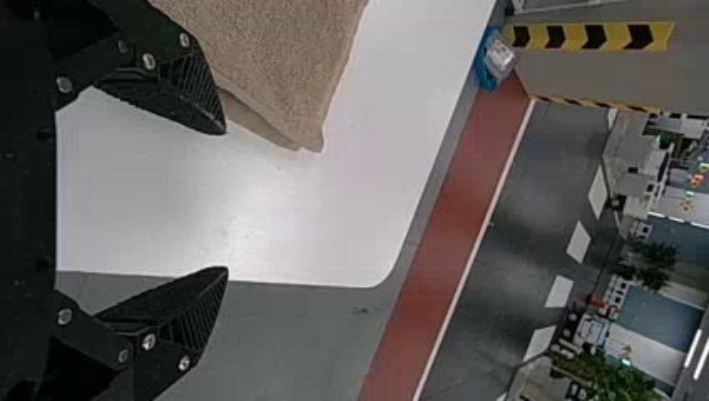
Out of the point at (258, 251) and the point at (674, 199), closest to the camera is the point at (258, 251).
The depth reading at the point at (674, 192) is 10.55 m.
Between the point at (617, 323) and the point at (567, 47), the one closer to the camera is the point at (567, 47).
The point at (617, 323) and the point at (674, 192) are 4.56 m apart.
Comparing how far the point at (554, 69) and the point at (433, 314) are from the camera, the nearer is the point at (554, 69).
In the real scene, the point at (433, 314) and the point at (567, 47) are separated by 1.92 m, point to point.
